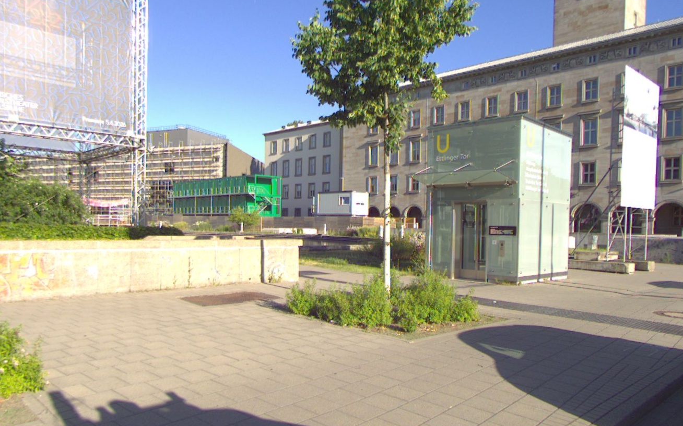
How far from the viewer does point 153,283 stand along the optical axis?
371 inches

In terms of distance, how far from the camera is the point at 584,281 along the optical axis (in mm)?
14595

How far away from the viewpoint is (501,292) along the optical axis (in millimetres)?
11459

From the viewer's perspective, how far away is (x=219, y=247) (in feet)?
34.5

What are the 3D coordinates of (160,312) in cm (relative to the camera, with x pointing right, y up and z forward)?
(-263, -139, 730)

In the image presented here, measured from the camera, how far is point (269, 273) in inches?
452

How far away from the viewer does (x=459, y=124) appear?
14984 millimetres

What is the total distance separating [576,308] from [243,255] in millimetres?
6430

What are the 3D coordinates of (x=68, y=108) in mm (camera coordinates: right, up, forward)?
(-7920, 2921, 14511)

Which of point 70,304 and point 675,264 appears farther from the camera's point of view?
point 675,264

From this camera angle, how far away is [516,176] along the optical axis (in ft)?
45.0

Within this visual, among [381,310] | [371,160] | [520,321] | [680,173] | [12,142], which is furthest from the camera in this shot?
[371,160]

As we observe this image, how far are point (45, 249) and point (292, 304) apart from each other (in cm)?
416

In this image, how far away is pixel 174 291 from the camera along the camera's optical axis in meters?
9.25

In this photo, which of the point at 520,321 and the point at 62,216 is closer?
the point at 520,321

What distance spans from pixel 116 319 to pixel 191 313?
1046 mm

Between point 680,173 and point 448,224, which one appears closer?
point 448,224

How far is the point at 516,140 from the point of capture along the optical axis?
45.6 ft

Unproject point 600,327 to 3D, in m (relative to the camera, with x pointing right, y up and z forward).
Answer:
(3.76, -1.61, 7.88)

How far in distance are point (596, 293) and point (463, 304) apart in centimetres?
523

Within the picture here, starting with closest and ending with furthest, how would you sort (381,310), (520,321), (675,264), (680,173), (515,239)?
(381,310)
(520,321)
(515,239)
(675,264)
(680,173)

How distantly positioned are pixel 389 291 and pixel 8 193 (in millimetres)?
11244

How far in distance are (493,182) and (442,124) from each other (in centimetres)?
233
